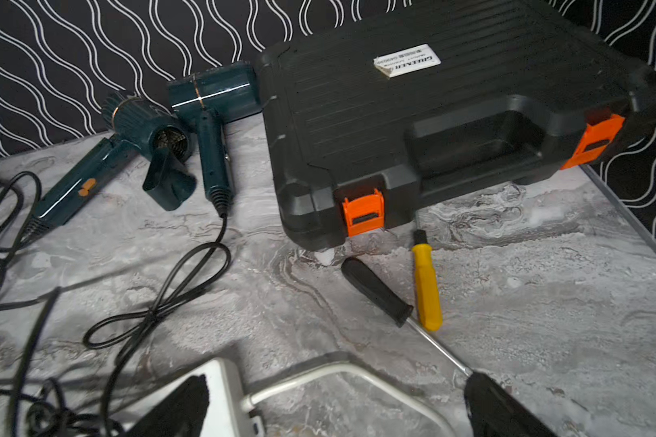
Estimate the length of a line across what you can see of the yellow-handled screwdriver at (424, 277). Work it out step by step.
Real size ≈ 9.1 cm
Endpoints: (418, 231), (433, 332)
Size in pixels = √((433 − 418)² + (332 − 231)²) = 102 px
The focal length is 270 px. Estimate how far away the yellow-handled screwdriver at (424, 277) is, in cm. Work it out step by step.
Distance = focal length × real size ÷ size in pixels = 270 × 9.1 ÷ 102 = 24.1 cm
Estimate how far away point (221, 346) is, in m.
0.253
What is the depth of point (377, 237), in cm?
28.8
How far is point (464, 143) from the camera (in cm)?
27.8
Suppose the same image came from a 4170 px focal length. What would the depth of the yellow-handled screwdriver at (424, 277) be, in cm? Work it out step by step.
Distance = focal length × real size ÷ size in pixels = 4170 × 9.1 ÷ 102 = 372.0 cm
